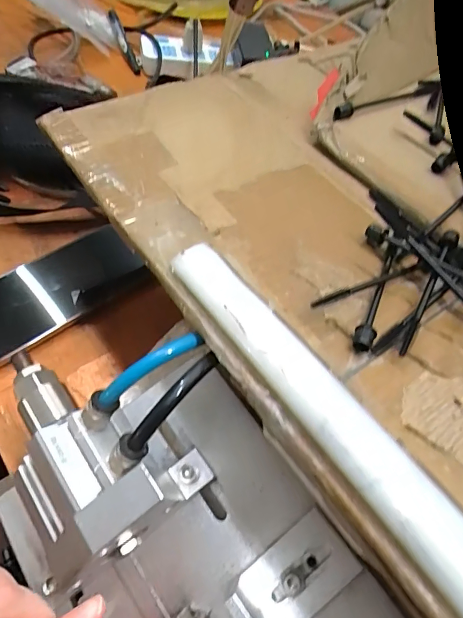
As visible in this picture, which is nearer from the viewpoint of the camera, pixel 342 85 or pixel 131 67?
pixel 342 85

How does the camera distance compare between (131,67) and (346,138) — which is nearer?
(346,138)

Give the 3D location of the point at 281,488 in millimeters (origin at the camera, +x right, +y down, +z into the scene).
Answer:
(29, 105, 251)

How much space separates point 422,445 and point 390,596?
0.298ft

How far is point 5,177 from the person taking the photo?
1.479 ft

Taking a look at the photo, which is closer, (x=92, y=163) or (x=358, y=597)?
(x=358, y=597)

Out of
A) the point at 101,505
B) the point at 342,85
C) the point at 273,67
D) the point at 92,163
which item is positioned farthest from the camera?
the point at 273,67

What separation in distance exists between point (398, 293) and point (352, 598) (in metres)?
0.165

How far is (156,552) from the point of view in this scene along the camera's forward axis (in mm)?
246

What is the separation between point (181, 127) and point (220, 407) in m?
0.204

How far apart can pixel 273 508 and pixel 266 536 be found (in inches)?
0.57

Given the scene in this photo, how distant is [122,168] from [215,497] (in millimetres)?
219

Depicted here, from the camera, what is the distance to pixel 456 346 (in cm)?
23.1

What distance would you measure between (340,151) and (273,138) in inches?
2.04

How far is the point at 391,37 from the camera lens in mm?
345

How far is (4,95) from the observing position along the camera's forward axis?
42.5 cm

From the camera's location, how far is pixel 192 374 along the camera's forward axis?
0.214 metres

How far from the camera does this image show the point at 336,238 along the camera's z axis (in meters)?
0.273

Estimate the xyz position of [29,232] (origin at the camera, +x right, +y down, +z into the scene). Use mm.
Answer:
(-201, -76, 426)

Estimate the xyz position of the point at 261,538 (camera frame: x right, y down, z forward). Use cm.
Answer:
(1.7, 13.0, 24.2)

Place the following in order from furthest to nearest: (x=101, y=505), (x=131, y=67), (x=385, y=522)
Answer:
1. (x=131, y=67)
2. (x=101, y=505)
3. (x=385, y=522)

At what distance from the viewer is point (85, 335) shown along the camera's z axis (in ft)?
1.197

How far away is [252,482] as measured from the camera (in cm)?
25.6
